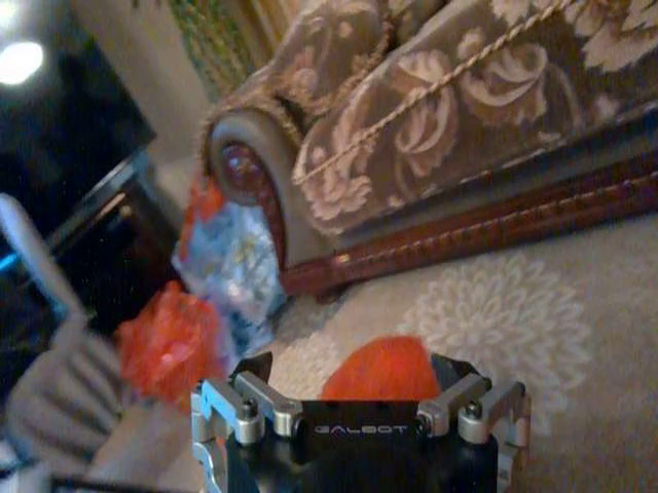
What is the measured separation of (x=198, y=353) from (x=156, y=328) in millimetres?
199

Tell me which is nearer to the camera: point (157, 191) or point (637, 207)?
point (637, 207)

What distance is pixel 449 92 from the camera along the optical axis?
0.636 m

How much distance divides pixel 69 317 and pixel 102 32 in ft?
4.644

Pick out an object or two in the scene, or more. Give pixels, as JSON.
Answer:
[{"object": "garbage bag", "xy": [380, 370]}]

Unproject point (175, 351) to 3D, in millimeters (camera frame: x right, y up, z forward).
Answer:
(-562, -267, 1197)

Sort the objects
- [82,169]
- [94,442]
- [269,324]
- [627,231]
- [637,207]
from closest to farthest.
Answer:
[637,207]
[627,231]
[269,324]
[94,442]
[82,169]

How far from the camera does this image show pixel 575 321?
0.688m

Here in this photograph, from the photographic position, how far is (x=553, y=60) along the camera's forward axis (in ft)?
1.784

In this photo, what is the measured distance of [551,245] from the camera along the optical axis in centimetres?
83.2

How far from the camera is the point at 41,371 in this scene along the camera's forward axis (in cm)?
141.5

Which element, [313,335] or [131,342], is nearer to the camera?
[313,335]

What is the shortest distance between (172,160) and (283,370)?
1.812 metres

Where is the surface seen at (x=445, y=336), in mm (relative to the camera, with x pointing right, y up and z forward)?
(290, -160, 853)

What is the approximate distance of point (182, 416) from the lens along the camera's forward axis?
131.3 cm

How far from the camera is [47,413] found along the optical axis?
1412 millimetres

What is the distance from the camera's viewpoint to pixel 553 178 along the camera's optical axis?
2.332 feet

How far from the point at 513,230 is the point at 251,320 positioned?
3.045 ft
